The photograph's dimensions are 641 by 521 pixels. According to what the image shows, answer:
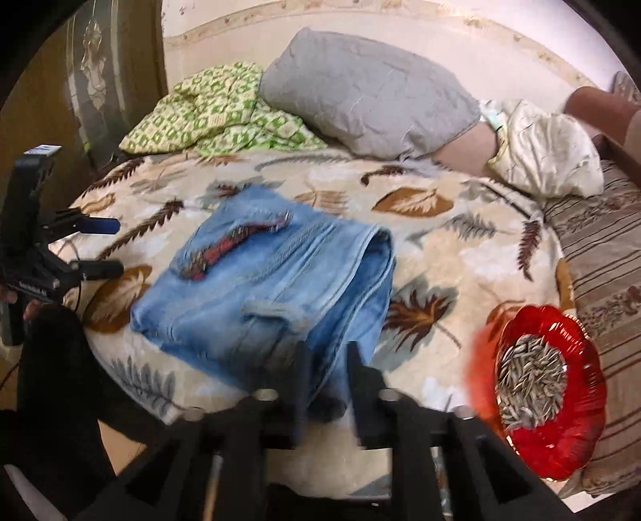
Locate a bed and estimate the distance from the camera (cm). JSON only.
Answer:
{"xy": [461, 257], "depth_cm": 31.7}

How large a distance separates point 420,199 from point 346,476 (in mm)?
430

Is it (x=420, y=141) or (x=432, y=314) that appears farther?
(x=420, y=141)

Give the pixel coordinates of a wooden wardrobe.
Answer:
(100, 72)

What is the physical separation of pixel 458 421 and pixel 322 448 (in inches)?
5.84

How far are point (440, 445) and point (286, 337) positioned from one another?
0.096m

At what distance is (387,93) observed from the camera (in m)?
0.426

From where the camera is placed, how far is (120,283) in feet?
0.849

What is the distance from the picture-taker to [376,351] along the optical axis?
0.721 ft

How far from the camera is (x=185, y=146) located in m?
0.524

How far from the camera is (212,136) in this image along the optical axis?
20.53 inches

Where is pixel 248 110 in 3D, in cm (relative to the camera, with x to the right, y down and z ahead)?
(-20.2, -46.2, 52.2)

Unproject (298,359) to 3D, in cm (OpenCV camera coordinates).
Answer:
(-1.1, 3.2, 9.9)

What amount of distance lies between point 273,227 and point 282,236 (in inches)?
0.58

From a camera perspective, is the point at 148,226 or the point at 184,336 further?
the point at 148,226

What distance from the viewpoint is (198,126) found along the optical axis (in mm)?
487

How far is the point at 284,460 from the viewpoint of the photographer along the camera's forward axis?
0.164m

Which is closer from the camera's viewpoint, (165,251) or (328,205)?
(165,251)

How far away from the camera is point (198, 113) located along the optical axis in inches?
19.97
